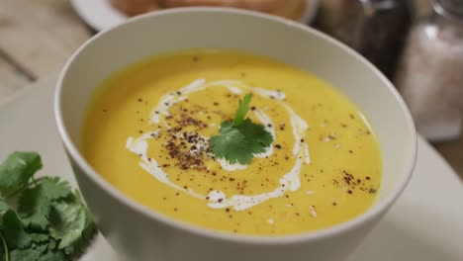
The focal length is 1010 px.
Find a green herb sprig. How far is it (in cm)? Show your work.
Pixel: (240, 136)
Endpoints: (226, 159), (251, 95)
Apparent size = sqrt((251 - 226)**2 + (159 - 95)**2) = 69 px
True size ~ 3.1 cm
Distance from the camera = focal length * true size / apparent size = 1010 * 3.1 / 69 = 45.4 cm
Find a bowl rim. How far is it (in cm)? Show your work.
Pixel: (229, 235)
Endpoints: (56, 117), (410, 173)
Apparent size = sqrt((410 - 56)**2 + (173 - 117)**2) = 358 px
True size ~ 13.7 cm
Distance from the camera = focal length * true size / apparent size = 1010 * 13.7 / 358 = 38.7 cm
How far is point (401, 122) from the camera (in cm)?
45.7
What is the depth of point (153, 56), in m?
0.526
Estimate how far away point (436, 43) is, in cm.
57.7
